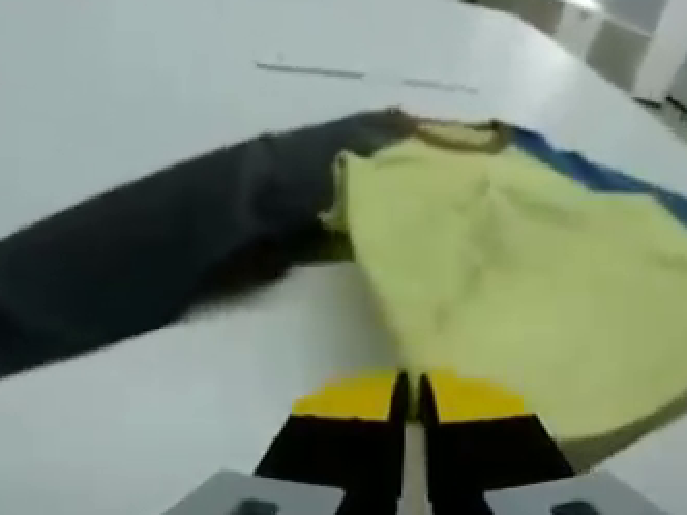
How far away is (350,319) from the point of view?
0.827 feet

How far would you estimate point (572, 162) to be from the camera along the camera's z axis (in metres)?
0.423

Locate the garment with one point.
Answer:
(536, 280)

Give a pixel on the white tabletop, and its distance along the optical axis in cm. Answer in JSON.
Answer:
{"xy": [40, 94], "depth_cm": 36.6}

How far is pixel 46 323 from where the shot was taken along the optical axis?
0.206m

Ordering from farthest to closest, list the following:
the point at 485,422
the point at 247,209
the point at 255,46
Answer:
the point at 255,46 > the point at 247,209 > the point at 485,422

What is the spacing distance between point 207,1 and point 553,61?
68.9 centimetres

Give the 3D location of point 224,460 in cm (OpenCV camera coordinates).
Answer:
(-5.7, 9.4, 18.3)

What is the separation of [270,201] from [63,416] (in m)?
0.198

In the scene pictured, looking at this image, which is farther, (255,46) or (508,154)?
(255,46)

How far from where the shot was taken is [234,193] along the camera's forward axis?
304 mm

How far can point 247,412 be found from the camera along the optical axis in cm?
20.3

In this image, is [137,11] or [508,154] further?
[137,11]

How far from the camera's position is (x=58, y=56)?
1.414ft

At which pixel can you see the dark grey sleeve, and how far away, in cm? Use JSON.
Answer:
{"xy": [102, 280], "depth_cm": 23.5}

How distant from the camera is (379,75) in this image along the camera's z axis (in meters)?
0.516

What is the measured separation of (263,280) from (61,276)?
0.130m

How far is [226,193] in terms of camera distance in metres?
0.303

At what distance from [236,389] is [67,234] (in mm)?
154

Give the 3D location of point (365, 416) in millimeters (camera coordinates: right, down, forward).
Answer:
(4, 36, 94)
